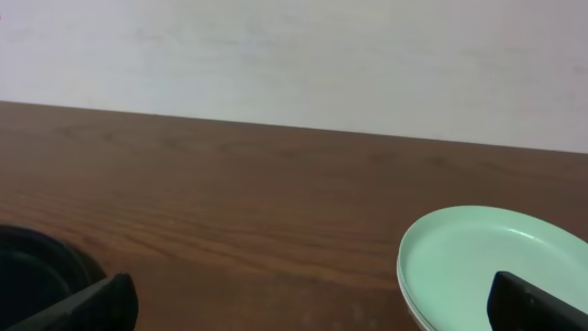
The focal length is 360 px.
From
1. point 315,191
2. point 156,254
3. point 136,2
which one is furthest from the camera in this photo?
point 136,2

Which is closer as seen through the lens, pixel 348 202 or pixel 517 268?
pixel 517 268

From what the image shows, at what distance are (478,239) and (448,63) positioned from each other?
11.47 inches

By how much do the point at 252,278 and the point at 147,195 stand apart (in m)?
0.196

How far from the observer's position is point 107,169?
1.633 ft

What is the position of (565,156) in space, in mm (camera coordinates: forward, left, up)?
(534, -422, 14)

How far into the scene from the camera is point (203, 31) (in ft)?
1.917

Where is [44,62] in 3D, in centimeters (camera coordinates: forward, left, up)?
(68.0, 46.5, 19.3)

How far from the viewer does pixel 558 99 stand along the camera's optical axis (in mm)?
516

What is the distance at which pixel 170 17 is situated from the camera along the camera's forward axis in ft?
1.921

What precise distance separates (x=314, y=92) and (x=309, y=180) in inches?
7.19

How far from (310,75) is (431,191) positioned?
26.7cm

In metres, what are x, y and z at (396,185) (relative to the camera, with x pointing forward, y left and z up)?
(0.462, -0.134, -0.026)

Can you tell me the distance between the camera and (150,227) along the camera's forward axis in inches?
15.36

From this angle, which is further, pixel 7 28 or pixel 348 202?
pixel 7 28

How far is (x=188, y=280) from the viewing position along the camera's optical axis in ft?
1.062

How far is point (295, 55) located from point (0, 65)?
586 millimetres

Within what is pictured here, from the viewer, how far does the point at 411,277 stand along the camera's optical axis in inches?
12.09

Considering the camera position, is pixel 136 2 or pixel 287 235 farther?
pixel 136 2

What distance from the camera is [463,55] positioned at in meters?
0.517

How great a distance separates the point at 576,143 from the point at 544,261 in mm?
323

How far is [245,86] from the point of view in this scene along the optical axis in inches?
24.09

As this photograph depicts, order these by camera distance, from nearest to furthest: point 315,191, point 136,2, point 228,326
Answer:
point 228,326, point 315,191, point 136,2
